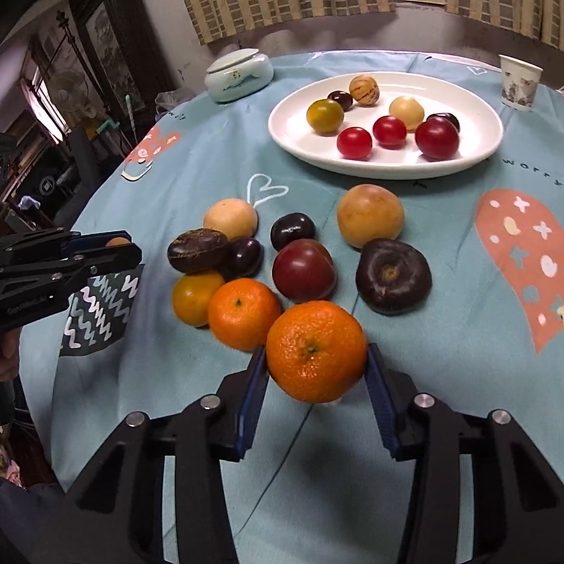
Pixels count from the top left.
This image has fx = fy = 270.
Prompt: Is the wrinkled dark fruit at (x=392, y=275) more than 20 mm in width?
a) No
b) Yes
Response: b) Yes

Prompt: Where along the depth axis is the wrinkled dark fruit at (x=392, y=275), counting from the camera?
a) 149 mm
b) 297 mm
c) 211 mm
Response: a) 149 mm

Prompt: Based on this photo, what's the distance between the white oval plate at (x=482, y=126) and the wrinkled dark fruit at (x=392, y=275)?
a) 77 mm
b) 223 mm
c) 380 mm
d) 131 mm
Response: b) 223 mm

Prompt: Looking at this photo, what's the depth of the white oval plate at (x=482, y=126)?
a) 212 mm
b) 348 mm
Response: a) 212 mm

